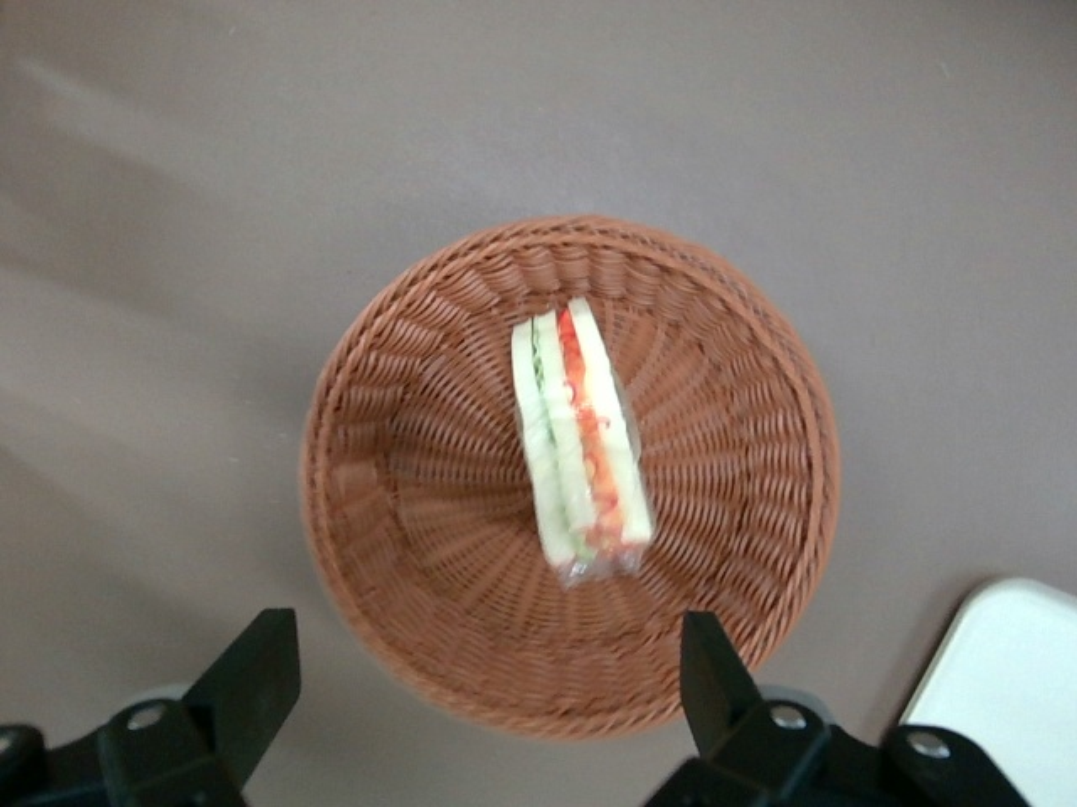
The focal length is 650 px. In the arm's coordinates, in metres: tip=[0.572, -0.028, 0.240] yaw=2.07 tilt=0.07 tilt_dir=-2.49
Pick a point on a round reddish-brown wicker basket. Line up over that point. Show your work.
Round reddish-brown wicker basket: pixel (421, 503)
Going straight down, the gripper lands at: (525, 462)
Error right in the image: about -0.064 m
Error up in the image: about -0.025 m
Image right, in the arm's axes = (cos(yaw), sin(yaw)) = (cos(2.07), sin(2.07)) = (-0.479, 0.878)
Image up, in the arm's axes = (-sin(yaw), cos(yaw)) = (-0.878, -0.479)
Move = error right * image right + error up * image up = -0.064 * (-0.479, 0.878) + (-0.025) * (-0.878, -0.479) = (0.053, -0.044) m
Goal = tip + move = (0.572, -0.028) + (0.053, -0.044) = (0.625, -0.072) m
Distance to move = sqrt(0.053^2 + (-0.044)^2) = 0.069 m
Lined up already (within 0.02 m)? 0.069 >= 0.02, so no
